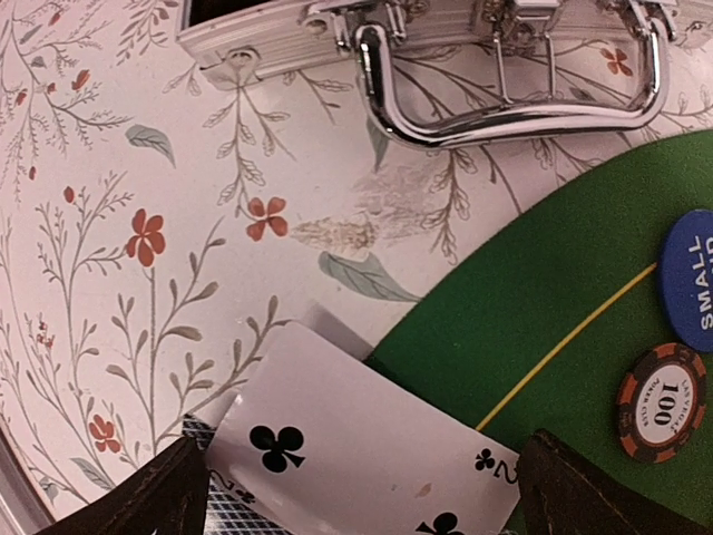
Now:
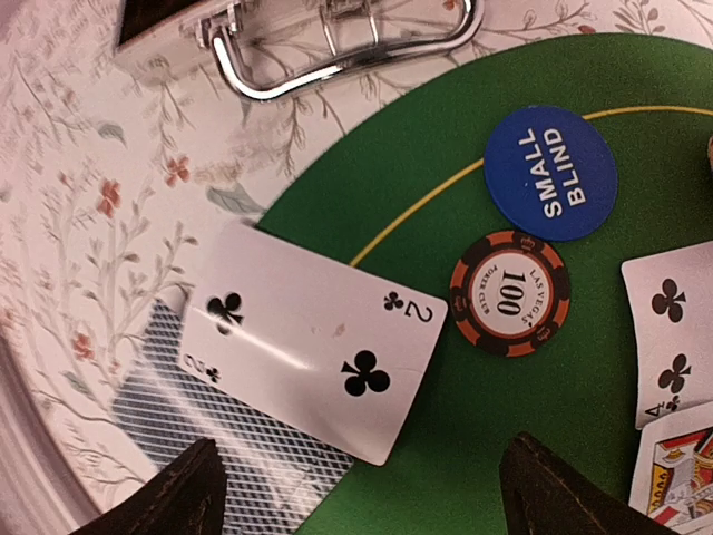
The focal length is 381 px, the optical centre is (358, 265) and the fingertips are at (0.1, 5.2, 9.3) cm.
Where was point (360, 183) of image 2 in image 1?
[540, 278]
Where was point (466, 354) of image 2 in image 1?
[618, 467]
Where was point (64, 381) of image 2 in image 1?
[74, 468]
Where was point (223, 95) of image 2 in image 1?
[338, 117]
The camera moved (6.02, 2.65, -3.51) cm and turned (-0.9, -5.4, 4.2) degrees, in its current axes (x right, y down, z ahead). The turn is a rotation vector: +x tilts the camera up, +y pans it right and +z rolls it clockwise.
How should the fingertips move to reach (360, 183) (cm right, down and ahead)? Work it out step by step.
Match in image 1: (540, 278)
Lens distortion: large, but it has little effect on this depth
Without the rotation = (540, 278) rotated by (0.9, 5.4, -4.2) degrees = (587, 257)
Shift in x = 587 - 360 = 227 px
Pixels from centre = 587 - 358 = 229 px
Depth = (focal length * move right - pixels from centre * move ahead) / shift = (381 * 6.02 - 229 * (-3.51)) / 227 = (2293.62 - (-803.79)) / 227 = 3097.41 / 227 = 13.6 cm
Right of the camera = (x - centre x) * depth / focal length = (360 - 358) * 13.6 / 381 = 0.1 cm
Down from the camera = (y - centre y) * depth / focal length = (183 - 265) * 13.6 / 381 = -2.9 cm
From the fingertips = (right, down, depth) - fingertips = (0.1, -2.9, 13.6) - (0.1, 5.2, 9.3) = (0.0, -8.1, 4.3) cm
Is that point where the fingertips would close? no
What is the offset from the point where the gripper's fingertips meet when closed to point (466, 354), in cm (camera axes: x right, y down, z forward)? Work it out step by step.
Match in image 1: (618, 467)
Lens distortion: too large to triangulate
Depth ~ 11.7 cm
Right of the camera ~ 3.5 cm
Down from the camera ~ 2.9 cm
From the fingertips = (right, down, depth) - fingertips = (3.5, 2.9, 11.7) - (0.1, 5.2, 9.3) = (3.4, -2.3, 2.4) cm
Is that point where the fingertips would close? no
